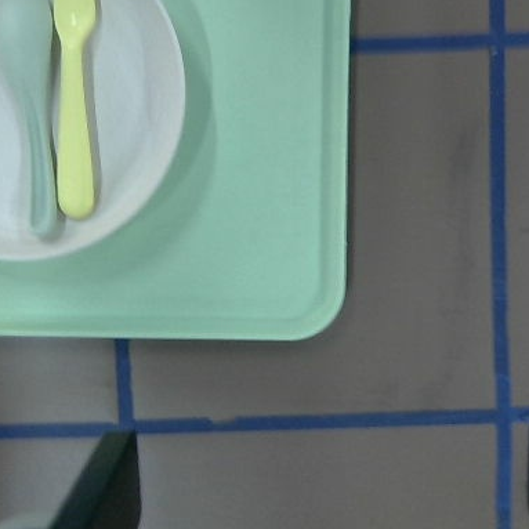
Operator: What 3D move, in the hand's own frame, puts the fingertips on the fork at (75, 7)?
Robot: left by 0.139 metres, then up by 0.156 metres, then forward by 0.243 metres
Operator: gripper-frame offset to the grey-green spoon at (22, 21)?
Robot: left by 0.169 metres, then up by 0.147 metres, then forward by 0.237 metres
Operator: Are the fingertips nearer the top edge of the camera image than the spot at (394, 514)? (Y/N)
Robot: Y
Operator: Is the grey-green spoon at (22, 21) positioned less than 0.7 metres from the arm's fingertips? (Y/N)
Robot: Y
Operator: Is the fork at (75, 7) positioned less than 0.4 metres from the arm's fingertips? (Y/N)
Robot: Y
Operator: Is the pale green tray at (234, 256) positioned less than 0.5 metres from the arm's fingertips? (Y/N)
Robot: Y
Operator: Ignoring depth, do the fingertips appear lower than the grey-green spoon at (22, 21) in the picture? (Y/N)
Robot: Y
